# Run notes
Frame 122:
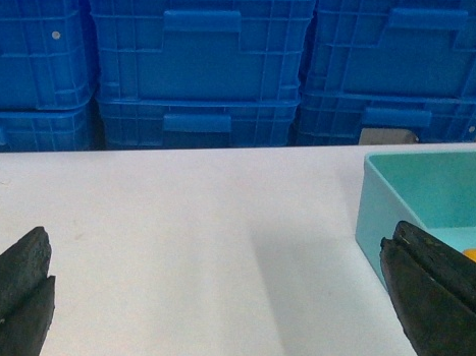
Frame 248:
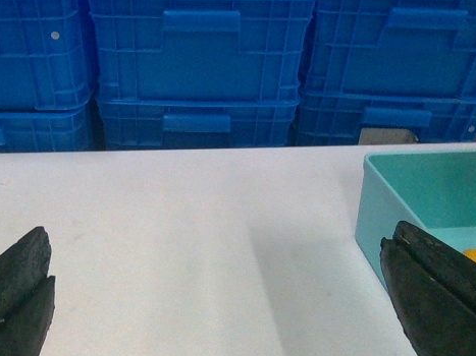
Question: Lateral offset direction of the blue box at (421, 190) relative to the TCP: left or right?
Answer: Right for the blue box at (421, 190).

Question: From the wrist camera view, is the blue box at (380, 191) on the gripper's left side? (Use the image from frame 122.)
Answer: no

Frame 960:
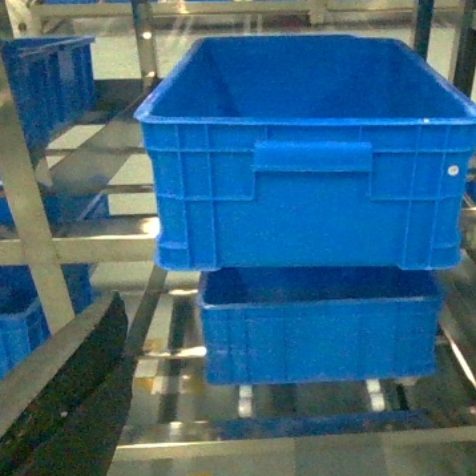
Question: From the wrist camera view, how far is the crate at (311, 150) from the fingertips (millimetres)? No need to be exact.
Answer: My estimate: 372 millimeters.

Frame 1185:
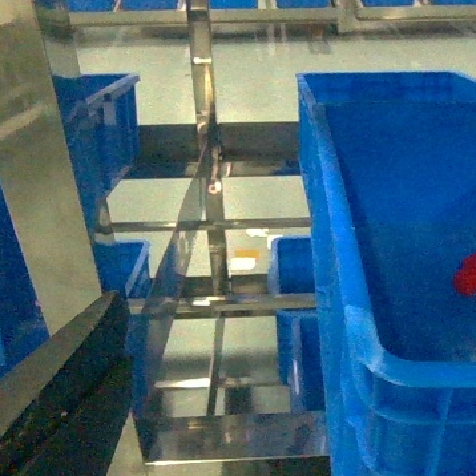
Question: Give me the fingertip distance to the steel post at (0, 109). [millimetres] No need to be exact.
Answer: Around 210 millimeters, I'd say.

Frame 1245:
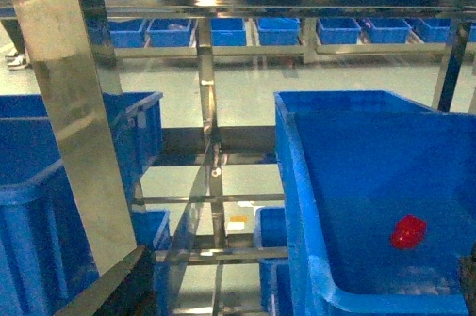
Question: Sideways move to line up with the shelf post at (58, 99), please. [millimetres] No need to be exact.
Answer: 143 millimeters left to line up with the shelf post at (58, 99).

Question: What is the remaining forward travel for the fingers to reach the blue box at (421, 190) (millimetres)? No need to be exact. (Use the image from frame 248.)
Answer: About 264 millimeters along the axis.

